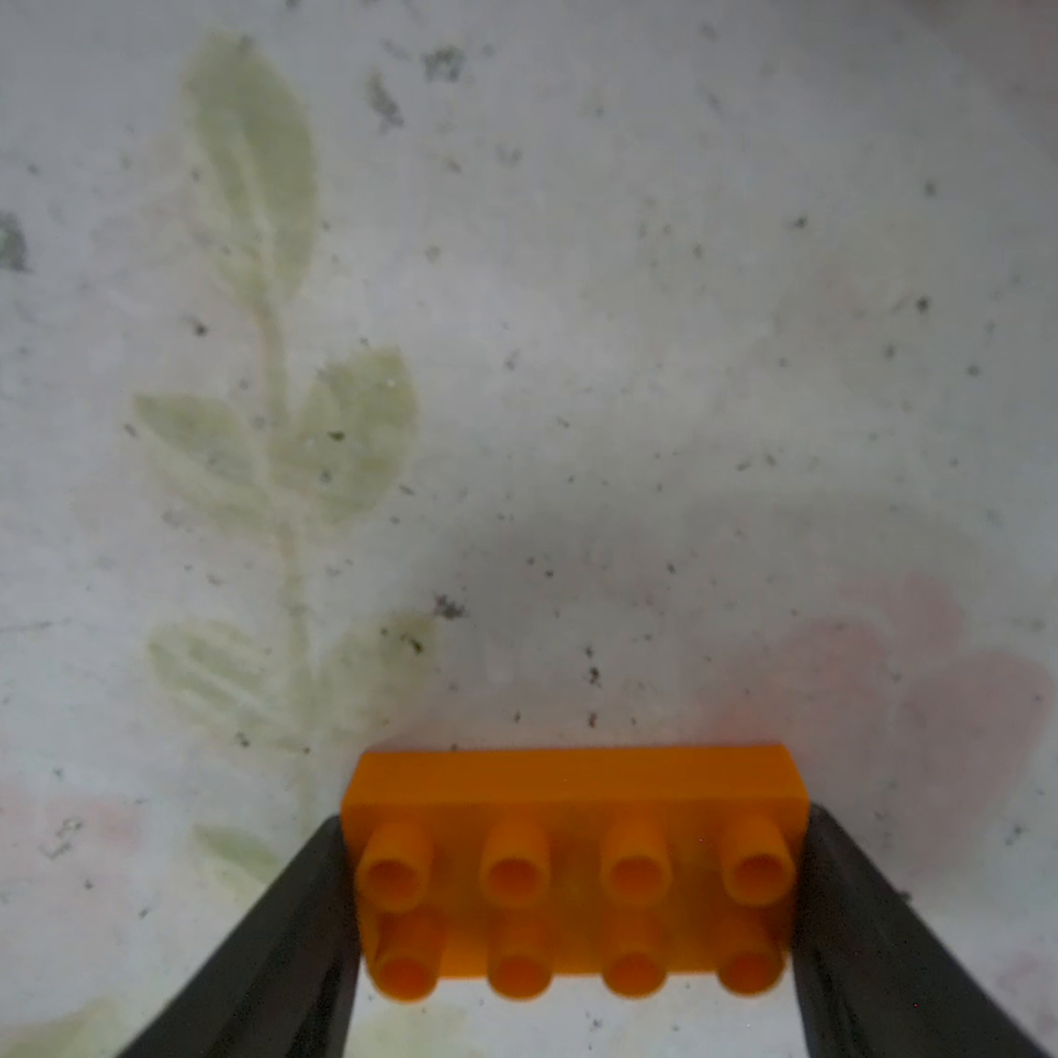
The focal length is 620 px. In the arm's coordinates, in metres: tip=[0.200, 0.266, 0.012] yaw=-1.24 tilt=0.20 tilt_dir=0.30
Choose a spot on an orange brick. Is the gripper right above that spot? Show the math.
Orange brick: at (570, 909)
Going straight down, the gripper lands at: (570, 847)
Gap right in the picture ≈ 0.000 m
Gap up in the picture ≈ -0.003 m
Picture right, in the arm's axes = (cos(yaw), sin(yaw)) = (cos(-1.24), sin(-1.24)) = (0.325, -0.946)
Picture up, in the arm's axes = (-sin(yaw), cos(yaw)) = (0.946, 0.325)
Move = gap right × picture right + gap up × picture up = 0.000 × (0.325, -0.946) + (-0.003) × (0.946, 0.325) = (-0.003, -0.001) m
Goal = tip + move = (0.200, 0.266) + (-0.003, -0.001) = (0.197, 0.265) m
Length of the move = √((-0.003)² + (-0.001)²) = 0.003 m
Lined up (within 0.02 m)? 0.003 < 0.02, so yes
